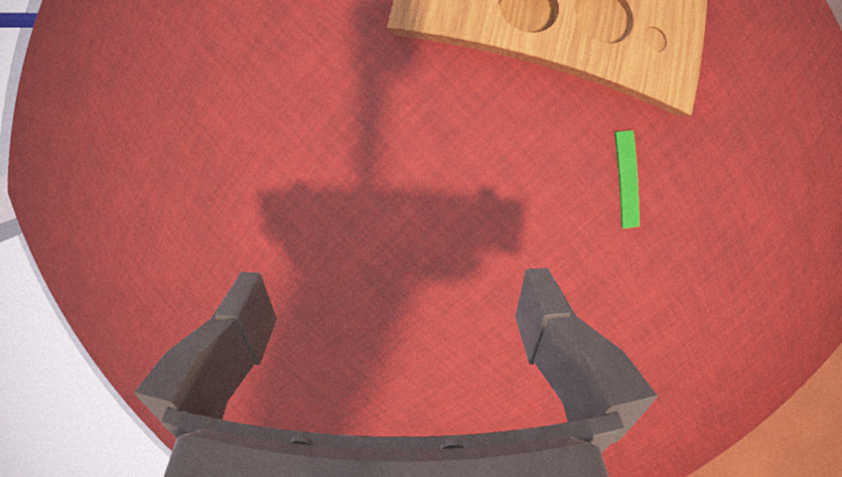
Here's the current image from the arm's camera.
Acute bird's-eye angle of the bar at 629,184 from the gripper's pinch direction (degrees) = 80
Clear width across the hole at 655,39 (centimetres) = 1.7
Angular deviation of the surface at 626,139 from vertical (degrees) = 90
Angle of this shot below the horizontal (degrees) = 69
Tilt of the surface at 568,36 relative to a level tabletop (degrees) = 0
